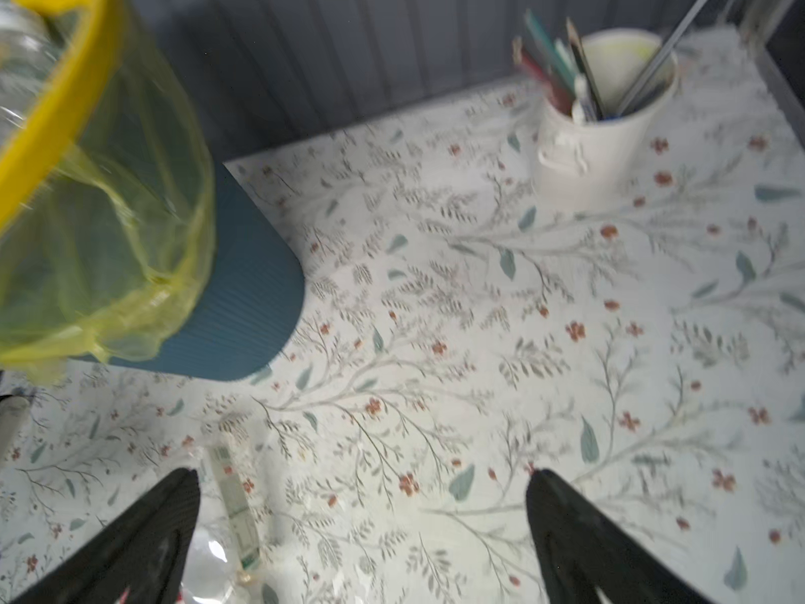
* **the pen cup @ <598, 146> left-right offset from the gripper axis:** Right: 198 millimetres.
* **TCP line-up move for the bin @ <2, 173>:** Left: 158 millimetres, up: 66 millimetres.
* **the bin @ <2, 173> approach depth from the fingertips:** 97 millimetres.
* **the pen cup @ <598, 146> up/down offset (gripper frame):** Up: 65 millimetres.
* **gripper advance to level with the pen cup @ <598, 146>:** 237 millimetres.
